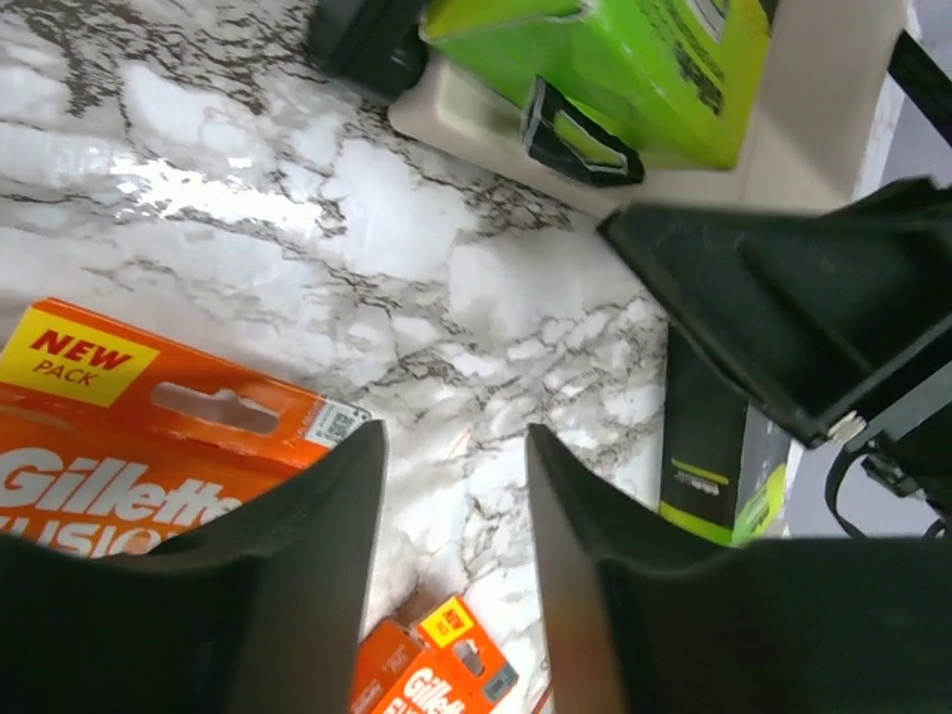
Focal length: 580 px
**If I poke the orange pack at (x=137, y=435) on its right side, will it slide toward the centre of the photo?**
no

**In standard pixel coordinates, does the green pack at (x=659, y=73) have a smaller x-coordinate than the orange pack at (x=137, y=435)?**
no

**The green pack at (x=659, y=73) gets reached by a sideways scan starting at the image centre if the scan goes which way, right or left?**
right

